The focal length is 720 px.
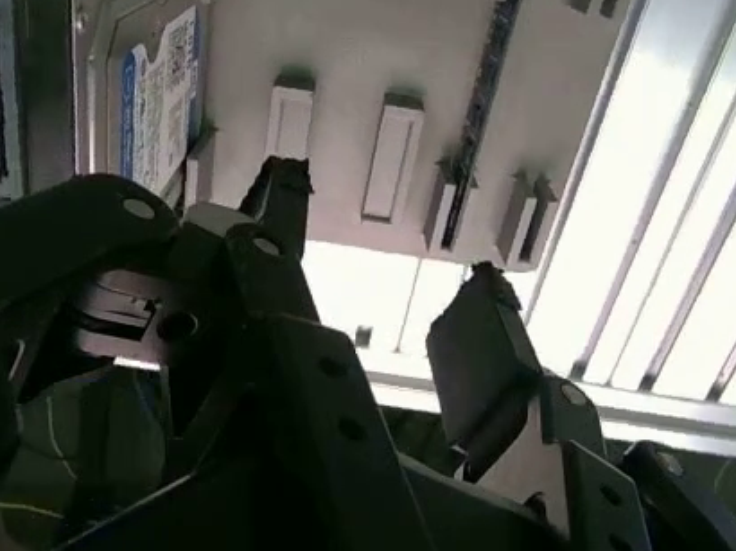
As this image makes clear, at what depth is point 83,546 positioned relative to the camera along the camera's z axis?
6.2 centimetres

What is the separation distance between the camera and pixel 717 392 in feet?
1.309

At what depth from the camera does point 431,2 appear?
0.291m

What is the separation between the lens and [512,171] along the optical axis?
327mm

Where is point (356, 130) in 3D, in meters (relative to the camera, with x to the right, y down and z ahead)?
(-0.005, -0.064, 0.316)

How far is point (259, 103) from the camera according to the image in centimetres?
30.9

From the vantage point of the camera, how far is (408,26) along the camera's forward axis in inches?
11.61

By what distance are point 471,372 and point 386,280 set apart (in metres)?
0.226

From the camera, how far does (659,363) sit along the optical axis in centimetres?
39.0

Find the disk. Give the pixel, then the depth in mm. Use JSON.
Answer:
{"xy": [135, 65], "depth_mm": 198}

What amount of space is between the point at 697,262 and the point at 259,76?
23.1 cm

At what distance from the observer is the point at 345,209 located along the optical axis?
1.097 ft

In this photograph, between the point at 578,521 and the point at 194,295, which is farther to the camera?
the point at 194,295

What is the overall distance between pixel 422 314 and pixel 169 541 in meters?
0.312

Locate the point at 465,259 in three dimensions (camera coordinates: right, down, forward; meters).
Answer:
(0.047, -0.008, 0.348)

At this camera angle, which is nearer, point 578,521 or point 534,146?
point 578,521

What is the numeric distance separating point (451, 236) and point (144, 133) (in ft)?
0.476

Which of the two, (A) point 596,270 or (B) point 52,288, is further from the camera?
(A) point 596,270
